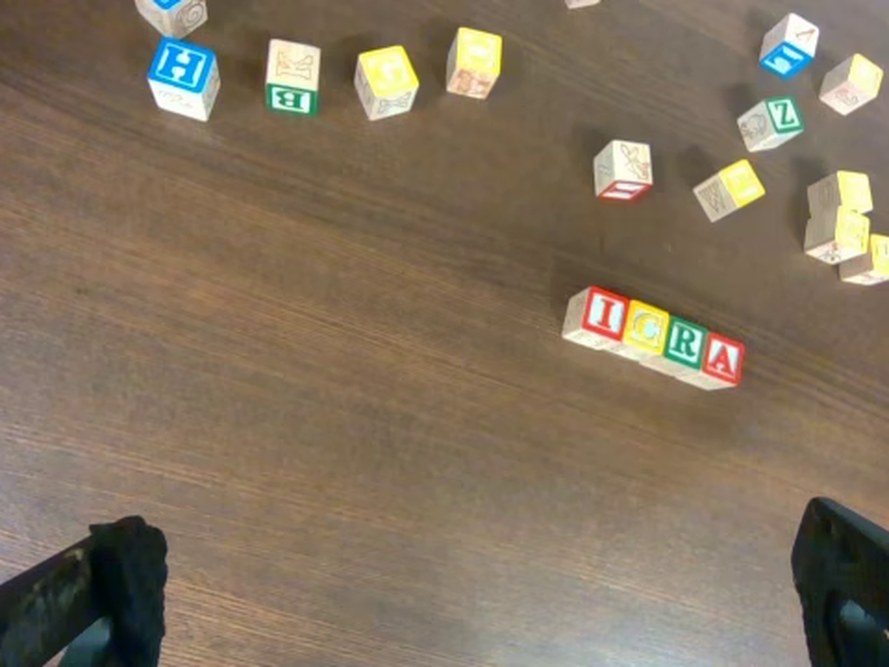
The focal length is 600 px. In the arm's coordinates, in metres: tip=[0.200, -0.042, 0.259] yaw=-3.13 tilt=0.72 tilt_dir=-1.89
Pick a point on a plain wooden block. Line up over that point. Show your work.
Plain wooden block: pixel (623, 176)
Spot straight below the gripper: (331, 487)
Offset right in the image ≈ 0.184 m
Offset up in the image ≈ 0.208 m
Image right, in the arm's axes = (cos(yaw), sin(yaw)) = (cos(-3.13), sin(-3.13)) = (-1.000, -0.012)
Image up, in the arm's axes = (-sin(yaw), cos(yaw)) = (0.012, -1.000)
Move = offset right × image right + offset up × image up = 0.184 × (-1.000, -0.012) + 0.208 × (0.012, -1.000) = (-0.182, -0.210) m
Goal = tip + move = (0.200, -0.042) + (-0.182, -0.210) = (0.018, -0.252) m
Distance to move = √((-0.182)² + (-0.210)²) = 0.278 m
Lined up before moving (within 0.02 m)? 0.278 ≥ 0.02, so no
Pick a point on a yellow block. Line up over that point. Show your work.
Yellow block: pixel (389, 71)
Spot straight below the gripper: (331, 487)
Offset right in the image ≈ 0.020 m
Offset up in the image ≈ 0.256 m
Image right, in the arm's axes = (cos(yaw), sin(yaw)) = (cos(-3.13), sin(-3.13)) = (-1.000, -0.012)
Image up, in the arm's axes = (-sin(yaw), cos(yaw)) = (0.012, -1.000)
Move = offset right × image right + offset up × image up = 0.020 × (-1.000, -0.012) + 0.256 × (0.012, -1.000) = (-0.017, -0.256) m
Goal = tip + move = (0.200, -0.042) + (-0.017, -0.256) = (0.183, -0.298) m
Distance to move = √((-0.017)² + (-0.256)²) = 0.257 m
Lined up before moving (within 0.02 m)? 0.257 ≥ 0.02, so no
